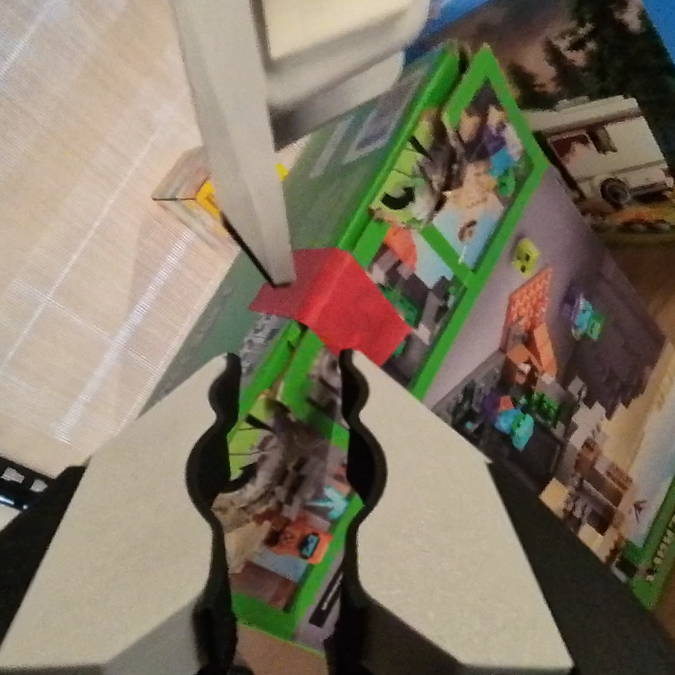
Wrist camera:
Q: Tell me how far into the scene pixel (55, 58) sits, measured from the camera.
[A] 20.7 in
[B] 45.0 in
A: [A]
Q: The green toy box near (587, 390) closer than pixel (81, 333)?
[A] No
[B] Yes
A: [B]
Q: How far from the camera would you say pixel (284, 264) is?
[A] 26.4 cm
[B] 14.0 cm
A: [B]
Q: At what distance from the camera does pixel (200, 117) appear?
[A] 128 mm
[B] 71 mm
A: [A]
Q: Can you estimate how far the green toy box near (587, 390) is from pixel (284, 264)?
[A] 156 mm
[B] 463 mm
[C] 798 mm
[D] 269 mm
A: [A]
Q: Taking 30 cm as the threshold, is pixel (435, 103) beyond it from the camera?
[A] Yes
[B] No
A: [B]
